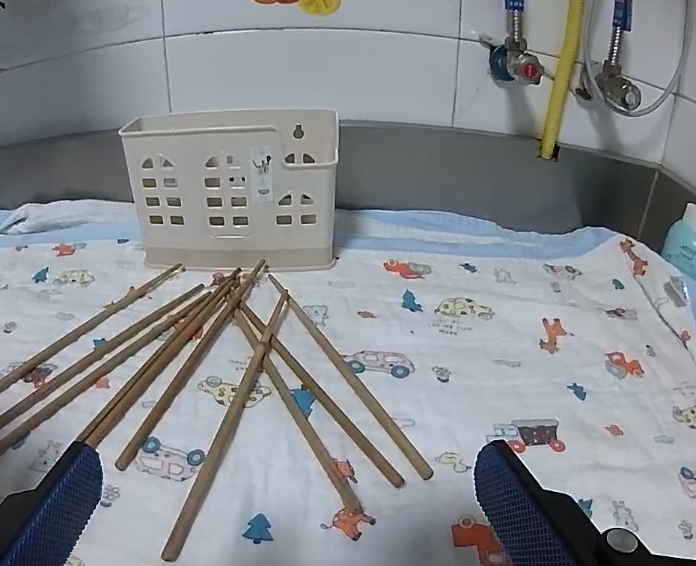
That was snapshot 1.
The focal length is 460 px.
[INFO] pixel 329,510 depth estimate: 23.5cm
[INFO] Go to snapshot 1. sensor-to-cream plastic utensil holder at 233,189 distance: 39.1cm
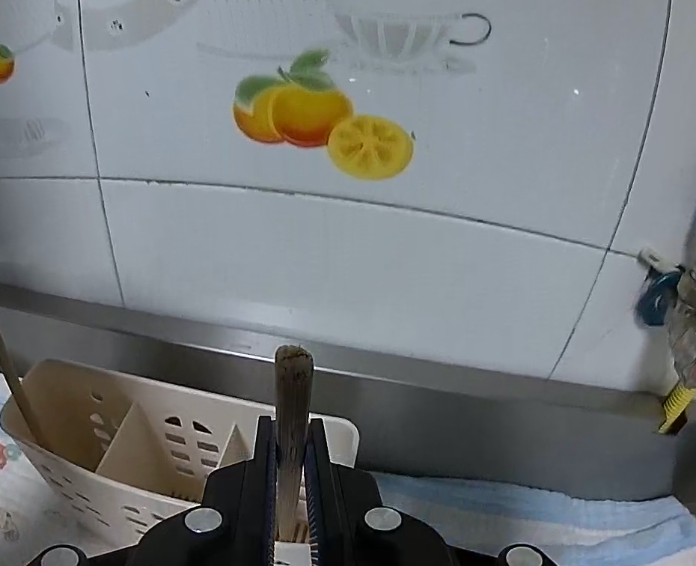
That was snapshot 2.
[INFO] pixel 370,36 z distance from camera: 21.0cm
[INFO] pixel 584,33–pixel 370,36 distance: 11.2cm
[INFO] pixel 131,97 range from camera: 23.8cm
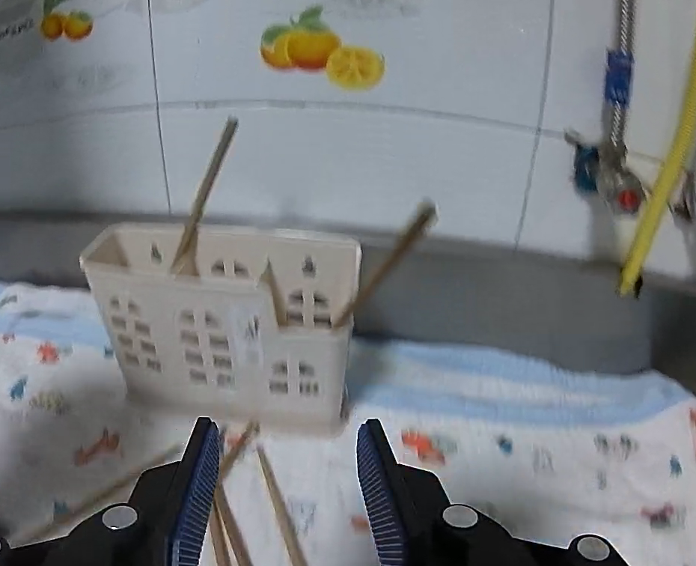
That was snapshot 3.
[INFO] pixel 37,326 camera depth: 43.3cm
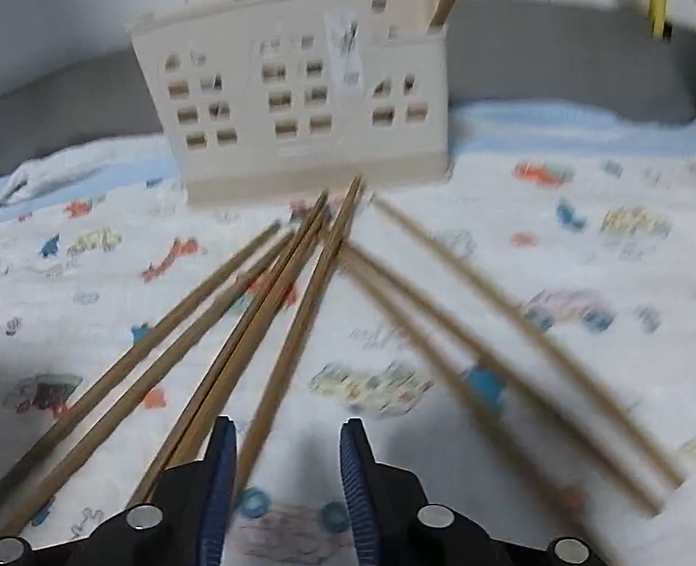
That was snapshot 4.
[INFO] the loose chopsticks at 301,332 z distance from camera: 21.7cm
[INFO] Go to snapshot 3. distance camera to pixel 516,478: 32.4cm
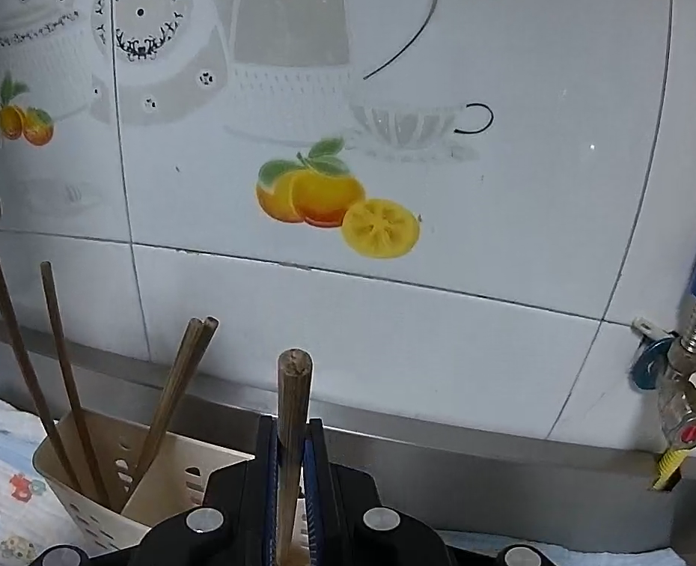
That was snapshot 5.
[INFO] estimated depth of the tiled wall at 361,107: 24.1cm
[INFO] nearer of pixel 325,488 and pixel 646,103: Pixel 325,488
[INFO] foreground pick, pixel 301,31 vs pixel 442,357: Pixel 301,31
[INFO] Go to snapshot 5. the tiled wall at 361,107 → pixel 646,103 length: 16.6cm
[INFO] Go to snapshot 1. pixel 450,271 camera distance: 45.9cm
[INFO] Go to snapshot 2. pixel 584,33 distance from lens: 19.0cm
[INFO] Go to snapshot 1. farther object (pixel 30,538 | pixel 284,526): Pixel 284,526
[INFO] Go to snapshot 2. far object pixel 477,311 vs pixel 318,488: Pixel 477,311
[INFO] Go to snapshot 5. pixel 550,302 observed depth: 27.2cm
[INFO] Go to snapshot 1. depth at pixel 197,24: 43.8cm
